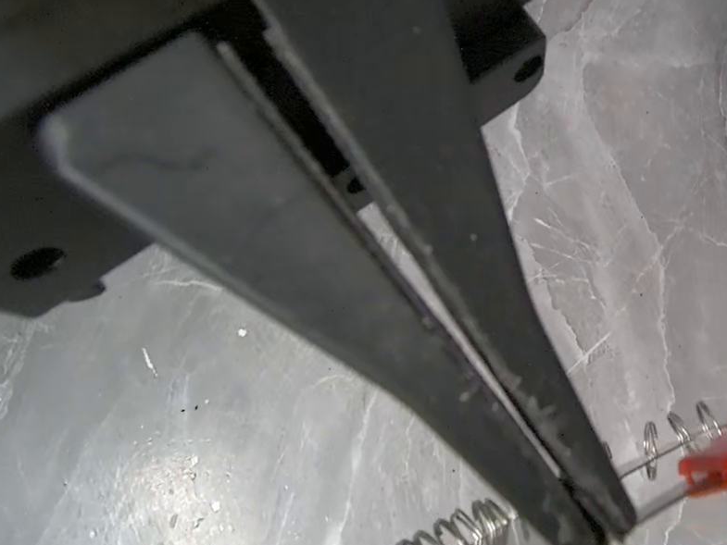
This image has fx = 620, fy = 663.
* **depth to the spot at pixel (48, 444):** 0.446 m.
* **distant one of the spot at pixel (625, 251), the spot at pixel (171, 72):** The spot at pixel (625, 251).
* **measured depth of the spot at pixel (243, 436):** 0.417 m.
* **camera depth of the spot at pixel (516, 82):** 0.136 m.
* **range to the spot at pixel (282, 33):** 0.079 m.
* **depth at the spot at pixel (362, 328):** 0.081 m.
